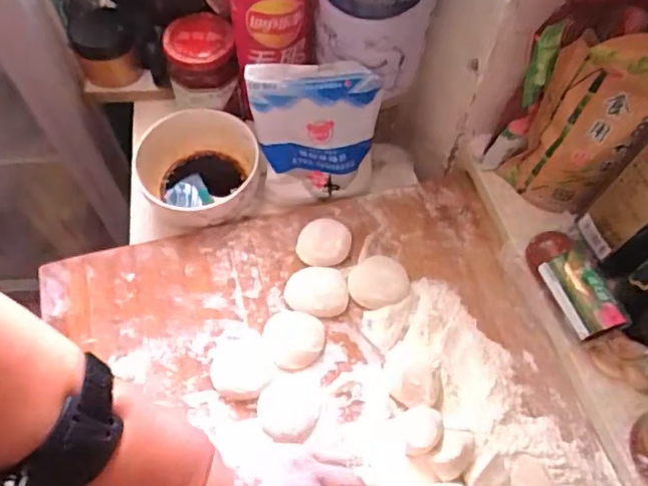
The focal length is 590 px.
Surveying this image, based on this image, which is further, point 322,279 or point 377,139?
point 377,139

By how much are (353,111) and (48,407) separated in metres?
0.317

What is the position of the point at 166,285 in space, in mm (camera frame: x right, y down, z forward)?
(-136, 37, 508)

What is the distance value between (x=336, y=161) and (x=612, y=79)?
0.732ft

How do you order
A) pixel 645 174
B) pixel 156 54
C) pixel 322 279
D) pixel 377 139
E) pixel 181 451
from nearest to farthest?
pixel 181 451 < pixel 645 174 < pixel 322 279 < pixel 377 139 < pixel 156 54

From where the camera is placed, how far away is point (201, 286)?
1.664ft

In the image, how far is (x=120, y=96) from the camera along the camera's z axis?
634 mm

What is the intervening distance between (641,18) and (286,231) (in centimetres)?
31.6

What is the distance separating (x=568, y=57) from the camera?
407 millimetres

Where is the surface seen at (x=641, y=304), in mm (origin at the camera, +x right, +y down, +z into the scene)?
(242, 47, 449)

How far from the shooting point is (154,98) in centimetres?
63.5

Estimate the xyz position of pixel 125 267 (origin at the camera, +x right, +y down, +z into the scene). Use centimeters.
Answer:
(-17.3, 2.1, 51.3)

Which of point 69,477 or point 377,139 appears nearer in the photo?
point 69,477

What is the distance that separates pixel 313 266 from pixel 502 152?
19.3 cm

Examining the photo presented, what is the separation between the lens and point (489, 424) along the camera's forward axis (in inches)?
17.51

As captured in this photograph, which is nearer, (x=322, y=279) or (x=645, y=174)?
(x=645, y=174)

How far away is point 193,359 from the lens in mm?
476

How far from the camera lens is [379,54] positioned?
0.466 meters

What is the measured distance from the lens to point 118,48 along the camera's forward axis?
0.598m

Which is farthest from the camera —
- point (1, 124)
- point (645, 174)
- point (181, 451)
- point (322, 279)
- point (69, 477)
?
point (1, 124)

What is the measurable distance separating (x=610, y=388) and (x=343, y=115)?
303mm

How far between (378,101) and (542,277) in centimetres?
19.6

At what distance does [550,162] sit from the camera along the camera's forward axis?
47.7 centimetres
